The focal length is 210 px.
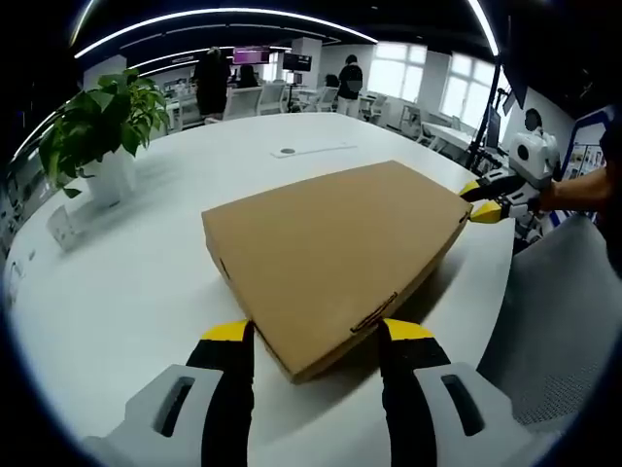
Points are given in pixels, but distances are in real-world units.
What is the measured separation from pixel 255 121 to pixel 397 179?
833 millimetres

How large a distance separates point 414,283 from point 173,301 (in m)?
0.250

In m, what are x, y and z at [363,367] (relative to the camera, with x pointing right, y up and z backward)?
(0.044, -0.132, -0.164)

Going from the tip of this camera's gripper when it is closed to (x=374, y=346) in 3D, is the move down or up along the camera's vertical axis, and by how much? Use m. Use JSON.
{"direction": "down", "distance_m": 0.067}

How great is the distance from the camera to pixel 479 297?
228 mm

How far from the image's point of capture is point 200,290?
0.205 m

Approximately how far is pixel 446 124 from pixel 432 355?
196.66 inches

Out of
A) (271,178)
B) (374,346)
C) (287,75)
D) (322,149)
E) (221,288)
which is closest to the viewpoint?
(374,346)

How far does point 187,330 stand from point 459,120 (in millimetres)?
4604

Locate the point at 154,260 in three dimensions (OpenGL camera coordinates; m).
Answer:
(-0.234, -0.041, -0.222)

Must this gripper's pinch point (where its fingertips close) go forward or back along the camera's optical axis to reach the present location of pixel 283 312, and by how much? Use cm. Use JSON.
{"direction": "back", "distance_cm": 2.1}

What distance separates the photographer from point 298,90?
3.225m

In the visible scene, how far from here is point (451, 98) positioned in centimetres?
325.6

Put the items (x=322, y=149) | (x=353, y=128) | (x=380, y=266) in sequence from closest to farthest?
(x=380, y=266), (x=322, y=149), (x=353, y=128)

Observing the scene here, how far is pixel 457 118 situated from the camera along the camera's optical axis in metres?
2.887

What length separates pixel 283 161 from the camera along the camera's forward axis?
1.570 ft

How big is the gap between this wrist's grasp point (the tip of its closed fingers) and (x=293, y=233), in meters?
0.058

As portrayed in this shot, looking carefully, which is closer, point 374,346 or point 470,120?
point 374,346

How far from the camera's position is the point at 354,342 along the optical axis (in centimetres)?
10.7

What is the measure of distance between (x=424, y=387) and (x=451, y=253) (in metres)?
0.312

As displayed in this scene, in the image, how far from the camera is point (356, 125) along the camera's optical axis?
2.991ft

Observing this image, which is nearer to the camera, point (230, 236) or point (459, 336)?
point (230, 236)

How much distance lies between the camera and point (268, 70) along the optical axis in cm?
460.4

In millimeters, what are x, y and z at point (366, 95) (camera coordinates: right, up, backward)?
(1174, 3259, -4093)

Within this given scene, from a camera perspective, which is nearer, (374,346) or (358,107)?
(374,346)

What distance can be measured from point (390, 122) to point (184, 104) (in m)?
4.654

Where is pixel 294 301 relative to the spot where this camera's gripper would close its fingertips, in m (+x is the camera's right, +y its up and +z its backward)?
(-0.010, 0.012, 0.015)
